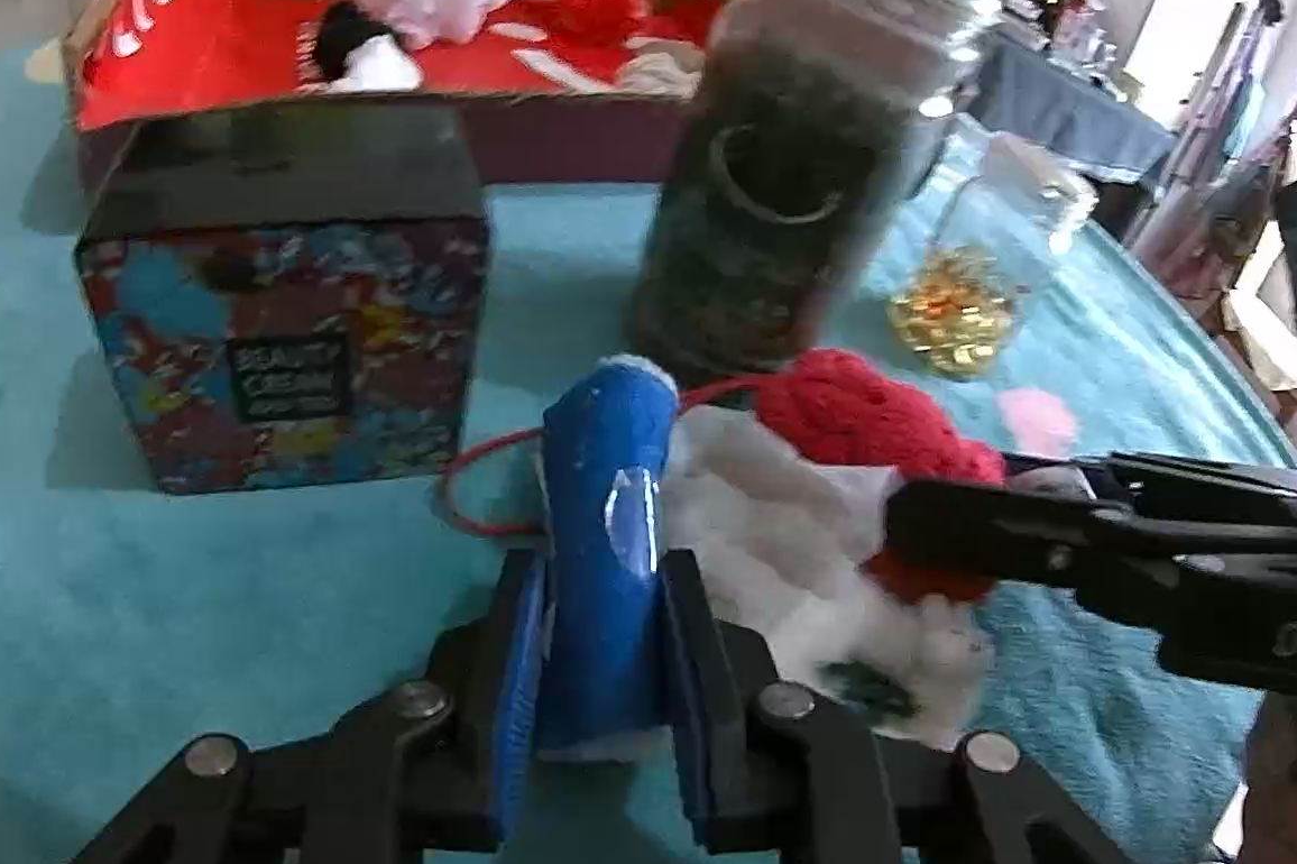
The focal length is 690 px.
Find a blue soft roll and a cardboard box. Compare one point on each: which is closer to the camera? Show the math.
Blue soft roll: pixel (606, 435), depth ≈ 12.8 cm
Cardboard box: pixel (282, 269), depth ≈ 9.7 cm
Comparison: 9.7 < 12.8
Closer: cardboard box
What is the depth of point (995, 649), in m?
0.14
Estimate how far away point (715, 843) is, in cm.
6.5
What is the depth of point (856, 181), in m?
0.13
